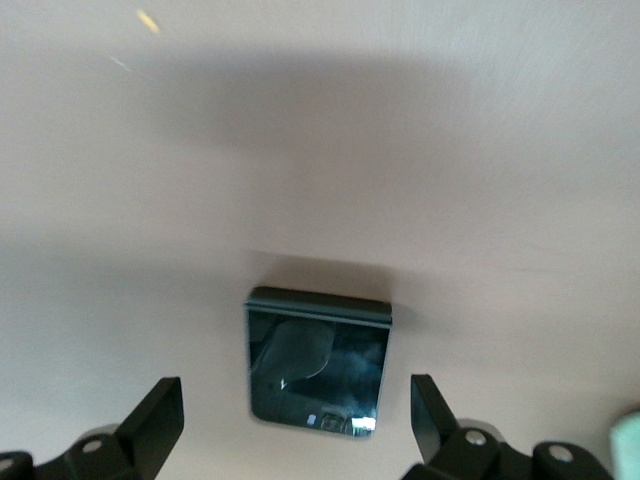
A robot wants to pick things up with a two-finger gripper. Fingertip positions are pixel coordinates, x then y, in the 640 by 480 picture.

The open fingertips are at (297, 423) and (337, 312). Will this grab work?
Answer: No

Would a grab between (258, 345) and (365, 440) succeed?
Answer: No

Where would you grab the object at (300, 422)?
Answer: [[237, 350], [399, 372]]

